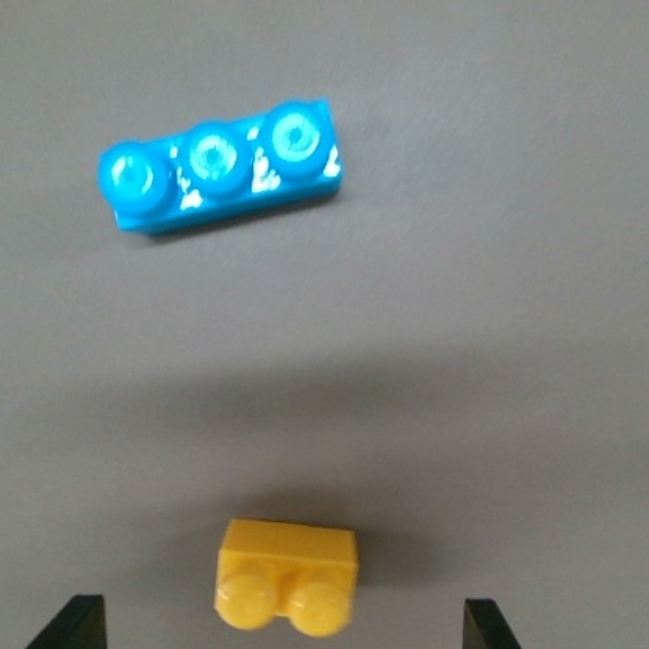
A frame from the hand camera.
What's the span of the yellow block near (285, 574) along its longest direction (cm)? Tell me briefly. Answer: The true length of the yellow block near (285, 574), not its pixel size, is 6.3 centimetres.
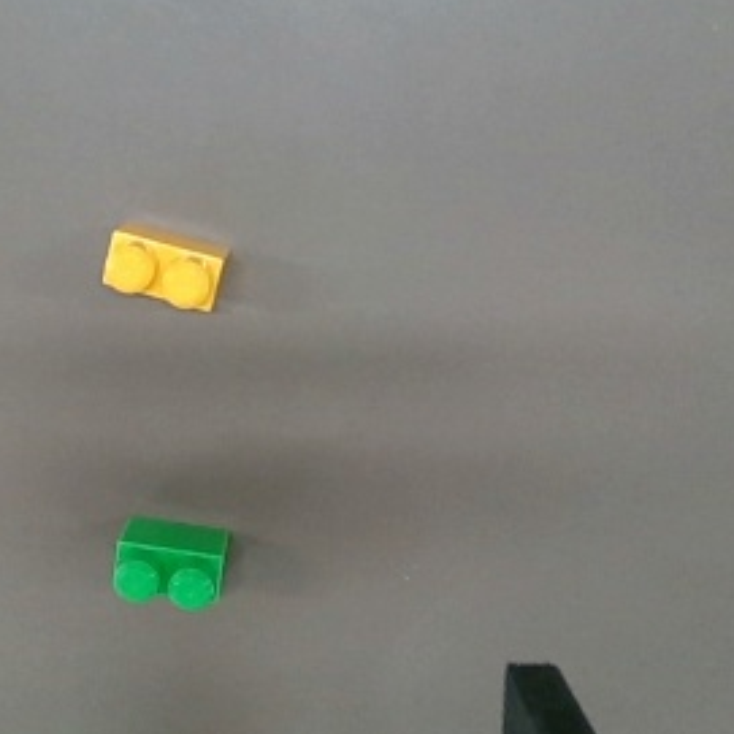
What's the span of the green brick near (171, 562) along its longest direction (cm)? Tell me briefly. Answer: The true length of the green brick near (171, 562), not its pixel size, is 6.5 centimetres.
